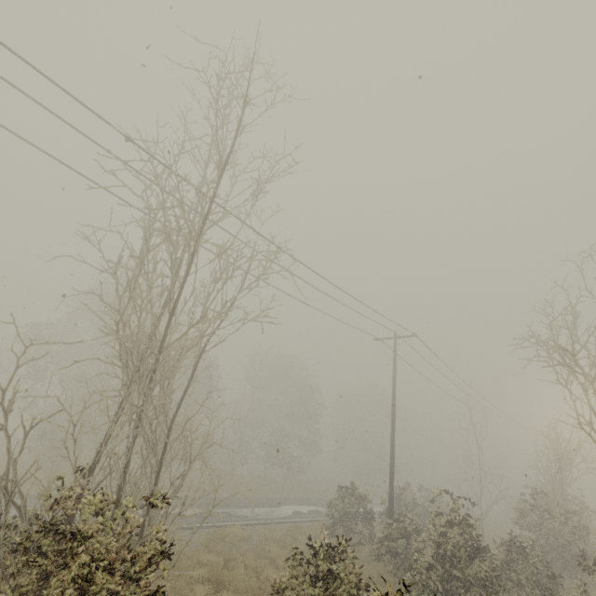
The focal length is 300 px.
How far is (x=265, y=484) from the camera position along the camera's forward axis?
33.5 m

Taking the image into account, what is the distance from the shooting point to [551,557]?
49.3 feet

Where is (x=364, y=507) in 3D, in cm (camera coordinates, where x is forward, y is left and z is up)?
(1791, -400, -1256)

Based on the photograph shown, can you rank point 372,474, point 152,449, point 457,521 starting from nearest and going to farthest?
point 152,449
point 457,521
point 372,474

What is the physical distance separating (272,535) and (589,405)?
15.0 meters

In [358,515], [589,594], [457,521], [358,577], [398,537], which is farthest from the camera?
[358,515]

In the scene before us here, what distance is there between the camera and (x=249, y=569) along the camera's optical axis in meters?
11.4

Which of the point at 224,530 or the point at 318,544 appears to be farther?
the point at 224,530

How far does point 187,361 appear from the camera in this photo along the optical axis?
31391 millimetres

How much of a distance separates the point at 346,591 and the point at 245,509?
1711 cm

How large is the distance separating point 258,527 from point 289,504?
8179 mm

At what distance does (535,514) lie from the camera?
56.0 ft

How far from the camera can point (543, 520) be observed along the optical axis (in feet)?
54.3

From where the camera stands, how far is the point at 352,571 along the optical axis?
21.1 ft

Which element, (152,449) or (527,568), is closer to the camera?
(152,449)

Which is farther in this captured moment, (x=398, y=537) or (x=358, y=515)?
(x=358, y=515)

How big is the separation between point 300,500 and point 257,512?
8861 millimetres

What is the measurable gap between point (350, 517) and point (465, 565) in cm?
773
